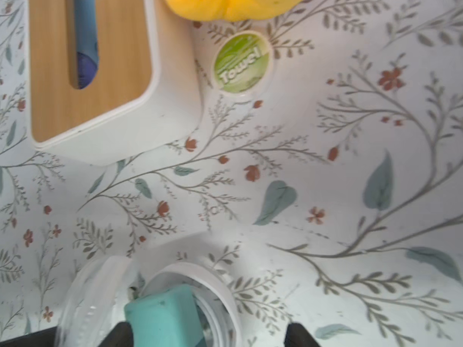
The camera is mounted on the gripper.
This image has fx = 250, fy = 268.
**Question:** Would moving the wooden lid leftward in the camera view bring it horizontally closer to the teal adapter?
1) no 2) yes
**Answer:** 1)

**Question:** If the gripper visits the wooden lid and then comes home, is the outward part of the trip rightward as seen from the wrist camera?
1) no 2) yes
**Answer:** 1)

